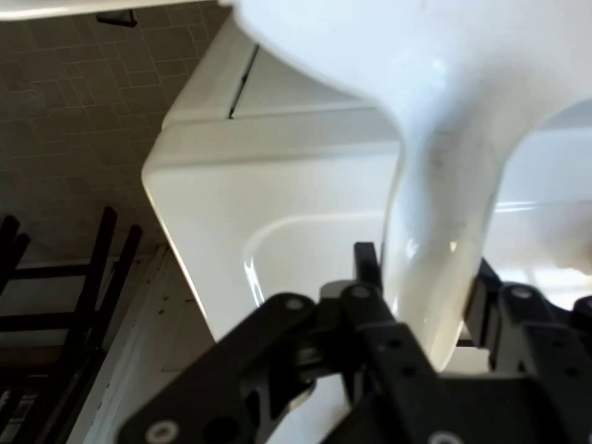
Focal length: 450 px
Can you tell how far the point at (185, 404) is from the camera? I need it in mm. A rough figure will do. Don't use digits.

Eighty-seven millimetres

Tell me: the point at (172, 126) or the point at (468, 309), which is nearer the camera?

The point at (468, 309)

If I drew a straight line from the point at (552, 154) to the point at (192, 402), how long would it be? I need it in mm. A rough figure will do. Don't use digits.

One hundred seventy-seven millimetres

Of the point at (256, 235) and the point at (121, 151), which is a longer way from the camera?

The point at (121, 151)

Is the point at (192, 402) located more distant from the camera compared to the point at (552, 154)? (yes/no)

No

